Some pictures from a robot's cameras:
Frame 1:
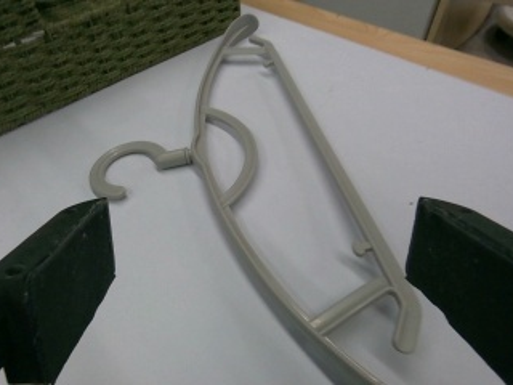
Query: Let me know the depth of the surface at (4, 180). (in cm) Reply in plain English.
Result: The camera is 26.4cm from the surface at (4, 180).
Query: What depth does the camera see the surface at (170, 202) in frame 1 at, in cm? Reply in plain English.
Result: Close to 25.0cm.
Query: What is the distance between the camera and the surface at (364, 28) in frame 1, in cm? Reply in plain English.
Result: That's 45.9cm.
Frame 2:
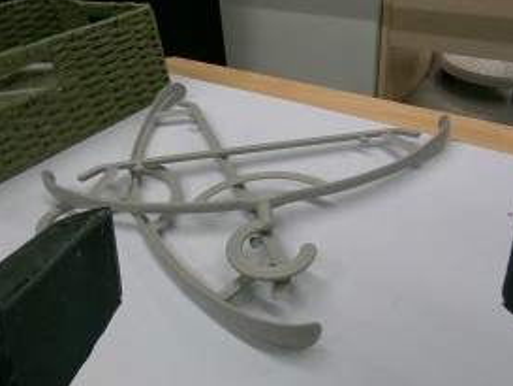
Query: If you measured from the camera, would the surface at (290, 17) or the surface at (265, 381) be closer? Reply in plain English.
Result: Going with the surface at (265, 381).
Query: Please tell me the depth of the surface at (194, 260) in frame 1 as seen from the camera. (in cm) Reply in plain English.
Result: Somewhere near 21.8cm.
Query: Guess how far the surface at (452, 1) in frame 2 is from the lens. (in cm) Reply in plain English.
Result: 124.5cm, roughly.
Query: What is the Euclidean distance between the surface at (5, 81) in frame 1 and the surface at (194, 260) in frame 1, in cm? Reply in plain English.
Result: Around 23.4cm.
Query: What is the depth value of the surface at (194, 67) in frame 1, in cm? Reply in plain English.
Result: The surface at (194, 67) in frame 1 sits about 37.4cm away.
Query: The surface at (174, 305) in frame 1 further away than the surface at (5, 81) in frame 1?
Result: no
